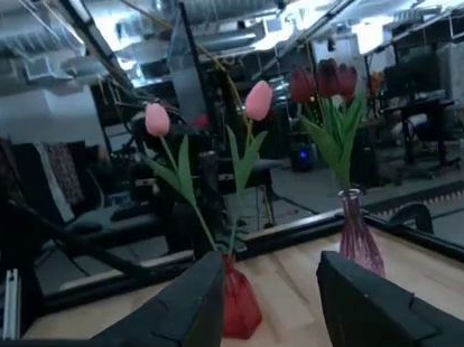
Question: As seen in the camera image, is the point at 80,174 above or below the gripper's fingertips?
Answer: Above

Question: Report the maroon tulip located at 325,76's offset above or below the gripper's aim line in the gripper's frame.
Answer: 0.04 metres up

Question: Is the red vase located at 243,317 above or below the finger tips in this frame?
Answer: Below

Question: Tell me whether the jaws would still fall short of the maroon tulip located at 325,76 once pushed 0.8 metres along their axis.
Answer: Nope

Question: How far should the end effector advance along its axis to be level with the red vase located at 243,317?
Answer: 0.31 metres

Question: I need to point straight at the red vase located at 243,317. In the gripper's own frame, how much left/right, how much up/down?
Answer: 0.01 metres left and 0.26 metres down

